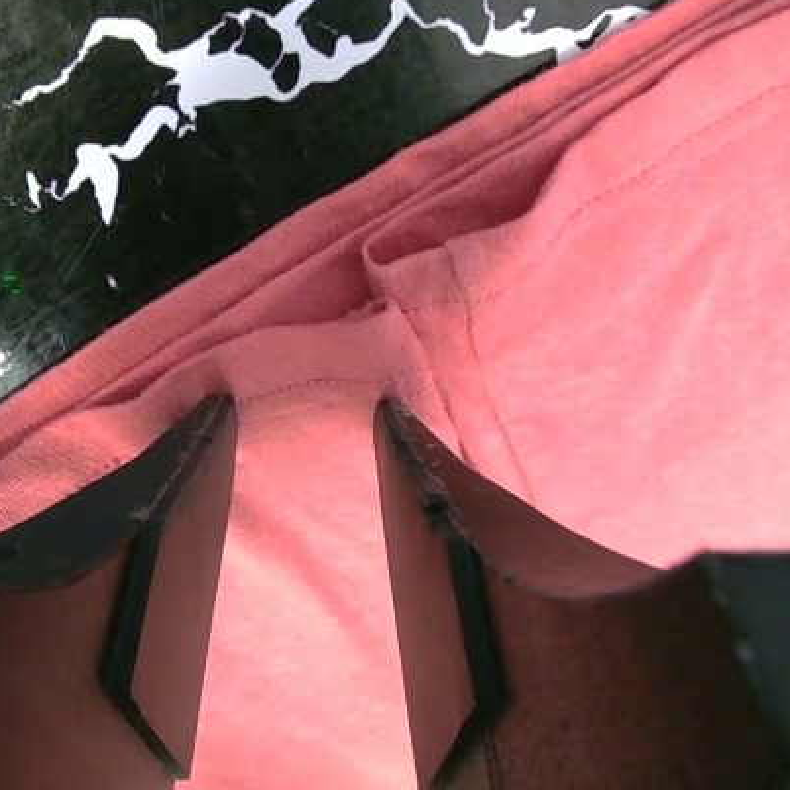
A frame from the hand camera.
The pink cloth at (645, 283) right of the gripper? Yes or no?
Yes
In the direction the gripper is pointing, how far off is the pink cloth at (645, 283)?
0.03 m
